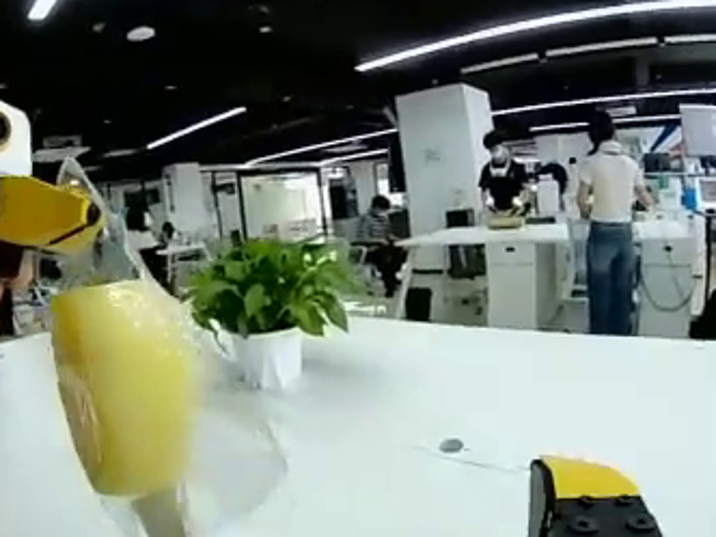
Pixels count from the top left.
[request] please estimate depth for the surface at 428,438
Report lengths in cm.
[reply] 67.4
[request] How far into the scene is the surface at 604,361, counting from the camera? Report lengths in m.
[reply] 0.861
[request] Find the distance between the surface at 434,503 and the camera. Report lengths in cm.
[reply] 51.1
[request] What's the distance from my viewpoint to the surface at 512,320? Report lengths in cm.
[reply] 325.9
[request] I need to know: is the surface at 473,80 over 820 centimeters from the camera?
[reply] nope
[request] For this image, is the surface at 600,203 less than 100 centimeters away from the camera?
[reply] nope
